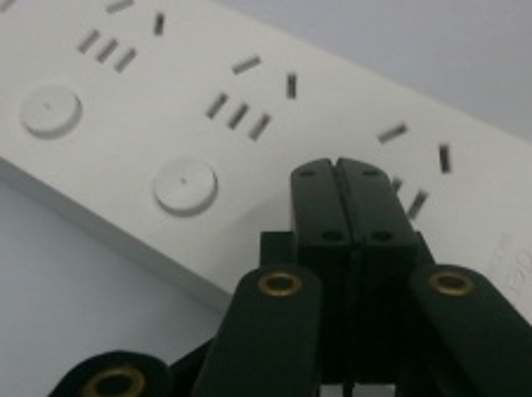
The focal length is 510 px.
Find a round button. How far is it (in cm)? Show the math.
Position in the image: (185, 185)
Edge pixels: (154, 187), (216, 187)
Apparent size = 216 - 154 = 62 px
Physical size ≈ 1.4 cm
Distance = focal length × physical size / apparent size = 510 × 1.4 / 62 = 11.5 cm
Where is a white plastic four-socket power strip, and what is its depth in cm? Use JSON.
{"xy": [128, 98], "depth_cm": 12.9}
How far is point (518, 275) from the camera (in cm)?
10.8
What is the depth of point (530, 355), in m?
0.062
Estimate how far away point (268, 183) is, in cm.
11.9
